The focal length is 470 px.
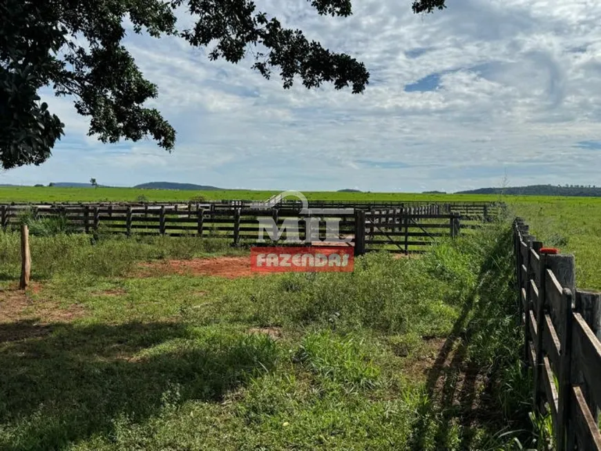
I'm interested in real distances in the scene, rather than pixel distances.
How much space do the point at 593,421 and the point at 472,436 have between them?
189 cm

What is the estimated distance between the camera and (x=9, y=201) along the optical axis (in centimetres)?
5562

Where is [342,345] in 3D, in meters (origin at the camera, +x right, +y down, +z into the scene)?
(0.52, 1.47, 5.71)

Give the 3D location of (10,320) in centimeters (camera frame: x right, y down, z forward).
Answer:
(-480, 158, 772)

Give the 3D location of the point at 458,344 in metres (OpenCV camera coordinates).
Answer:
(2.08, 1.57, 6.15)

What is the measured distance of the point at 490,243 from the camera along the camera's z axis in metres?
12.3

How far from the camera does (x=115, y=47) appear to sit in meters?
8.77

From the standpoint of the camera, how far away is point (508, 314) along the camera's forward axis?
6891 millimetres

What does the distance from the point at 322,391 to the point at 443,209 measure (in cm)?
3475

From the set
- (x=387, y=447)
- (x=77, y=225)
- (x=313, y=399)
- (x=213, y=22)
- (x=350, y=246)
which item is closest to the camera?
(x=387, y=447)

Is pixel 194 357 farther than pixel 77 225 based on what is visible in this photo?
No

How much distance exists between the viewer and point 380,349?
5.91m

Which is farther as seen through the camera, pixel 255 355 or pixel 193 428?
pixel 255 355

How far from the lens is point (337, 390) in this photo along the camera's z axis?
4.70 m

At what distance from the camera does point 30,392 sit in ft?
15.9

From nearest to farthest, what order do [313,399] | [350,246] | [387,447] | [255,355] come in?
[387,447] < [313,399] < [255,355] < [350,246]

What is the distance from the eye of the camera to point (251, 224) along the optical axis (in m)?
20.5

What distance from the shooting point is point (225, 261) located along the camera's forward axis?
14.2 meters

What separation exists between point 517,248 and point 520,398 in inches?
154

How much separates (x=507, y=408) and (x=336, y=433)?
155 cm

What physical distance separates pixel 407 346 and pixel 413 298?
2.23 meters

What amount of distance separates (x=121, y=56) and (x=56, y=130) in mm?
5097

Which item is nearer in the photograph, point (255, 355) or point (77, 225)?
point (255, 355)
